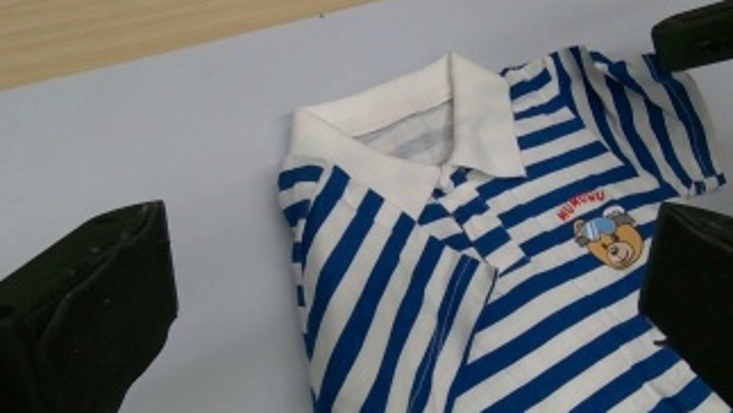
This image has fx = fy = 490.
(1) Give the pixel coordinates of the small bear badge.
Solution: x=609, y=241
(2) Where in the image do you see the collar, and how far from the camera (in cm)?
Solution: x=411, y=119, 27.2 centimetres
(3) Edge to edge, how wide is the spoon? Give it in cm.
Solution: not found
